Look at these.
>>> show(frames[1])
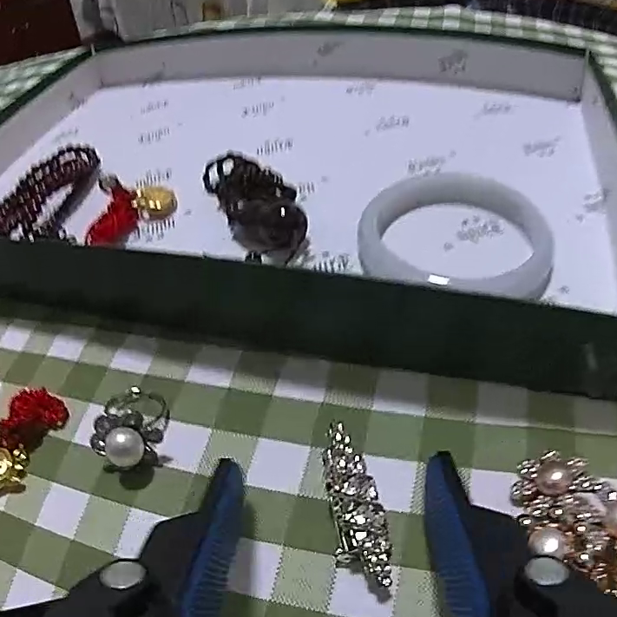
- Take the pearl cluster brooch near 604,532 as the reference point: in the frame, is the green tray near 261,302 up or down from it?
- Up.
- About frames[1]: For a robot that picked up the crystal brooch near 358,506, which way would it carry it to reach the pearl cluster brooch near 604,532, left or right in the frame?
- Right.
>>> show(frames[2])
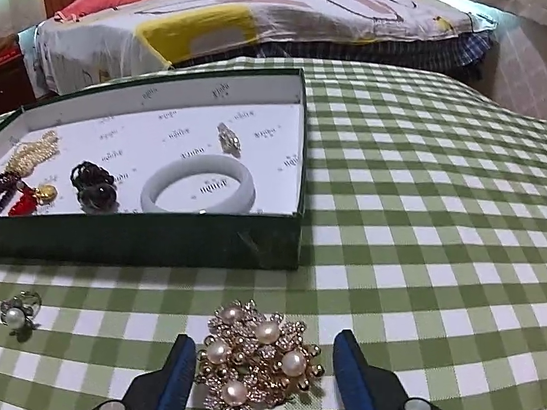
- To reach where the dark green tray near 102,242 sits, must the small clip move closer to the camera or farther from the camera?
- Closer.
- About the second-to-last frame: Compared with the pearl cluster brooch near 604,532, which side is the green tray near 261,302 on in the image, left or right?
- Left.
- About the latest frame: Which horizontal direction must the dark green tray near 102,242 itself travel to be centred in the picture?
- Right.
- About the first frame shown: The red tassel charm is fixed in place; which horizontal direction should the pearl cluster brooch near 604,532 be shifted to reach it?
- Left.
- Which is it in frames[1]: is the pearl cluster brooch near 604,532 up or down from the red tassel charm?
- Down.
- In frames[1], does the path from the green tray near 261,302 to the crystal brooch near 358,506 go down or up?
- Down.
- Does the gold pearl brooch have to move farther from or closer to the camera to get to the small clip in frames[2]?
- Farther.
